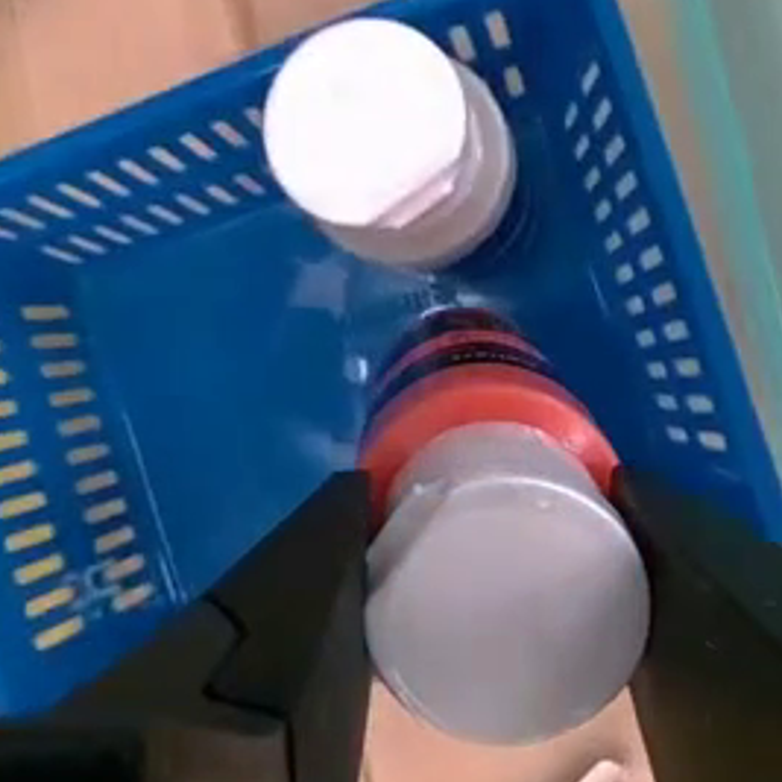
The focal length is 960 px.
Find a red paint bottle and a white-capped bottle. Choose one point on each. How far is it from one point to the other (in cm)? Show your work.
Red paint bottle: pixel (470, 405), depth ≈ 11.4 cm
White-capped bottle: pixel (382, 133), depth ≈ 12.2 cm
Offset in the image plane ≈ 3.6 cm
Depth offset = 12.2 - 11.4 = 0.8 cm
Distance = √(offset in the image plane² + depth offset²) = √(3.6² + 0.8²) = 3.7 cm
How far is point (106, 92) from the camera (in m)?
0.238
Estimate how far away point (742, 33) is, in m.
0.210
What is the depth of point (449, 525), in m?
0.092
